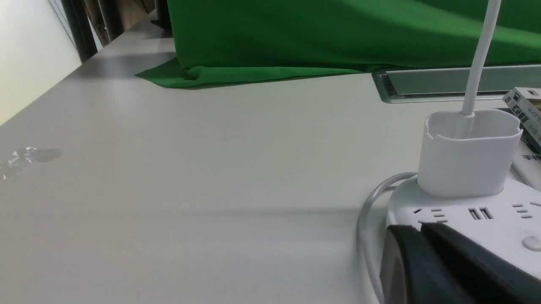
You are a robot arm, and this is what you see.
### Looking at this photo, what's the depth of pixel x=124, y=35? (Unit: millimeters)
939mm

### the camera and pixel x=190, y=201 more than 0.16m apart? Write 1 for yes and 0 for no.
1

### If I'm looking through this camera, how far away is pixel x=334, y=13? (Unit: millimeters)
578mm

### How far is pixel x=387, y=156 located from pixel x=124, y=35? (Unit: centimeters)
77.1cm

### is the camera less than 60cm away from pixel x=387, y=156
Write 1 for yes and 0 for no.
1

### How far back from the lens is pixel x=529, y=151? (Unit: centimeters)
40.2cm

